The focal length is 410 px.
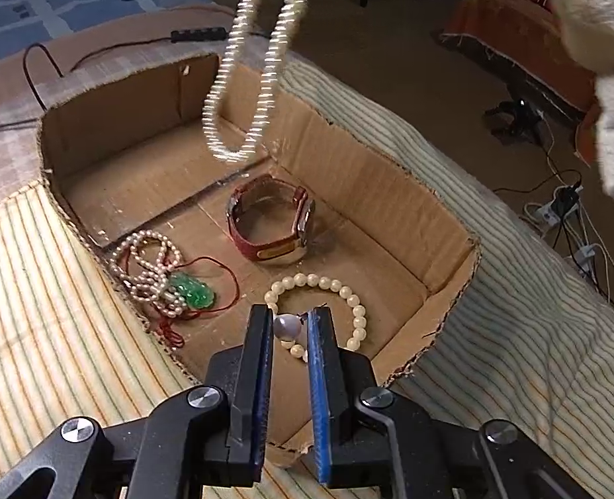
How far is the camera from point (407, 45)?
1.370 metres

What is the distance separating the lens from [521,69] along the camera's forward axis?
1.290 metres

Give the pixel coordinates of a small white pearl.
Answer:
[288,325]

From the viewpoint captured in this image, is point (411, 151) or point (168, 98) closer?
point (168, 98)

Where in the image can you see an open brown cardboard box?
[445,220]

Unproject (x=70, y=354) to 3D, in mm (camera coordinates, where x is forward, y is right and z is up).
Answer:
(199, -133, -63)

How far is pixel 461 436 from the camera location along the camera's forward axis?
0.221ft

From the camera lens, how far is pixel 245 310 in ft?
0.777

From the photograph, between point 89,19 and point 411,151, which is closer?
point 411,151

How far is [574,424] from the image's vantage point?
9.19 inches

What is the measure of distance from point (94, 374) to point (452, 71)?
57.83 inches

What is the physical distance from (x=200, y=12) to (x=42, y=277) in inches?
17.93

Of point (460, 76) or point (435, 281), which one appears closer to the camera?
point (435, 281)

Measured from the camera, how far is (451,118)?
1094mm

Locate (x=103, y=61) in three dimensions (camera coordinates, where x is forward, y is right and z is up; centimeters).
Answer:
(37.9, -22.6, 20.6)

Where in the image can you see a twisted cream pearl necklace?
(260, 61)

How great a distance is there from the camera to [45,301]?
213 millimetres

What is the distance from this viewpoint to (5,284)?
21.1 cm

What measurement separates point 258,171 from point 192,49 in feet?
0.735

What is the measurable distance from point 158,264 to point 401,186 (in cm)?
16.1
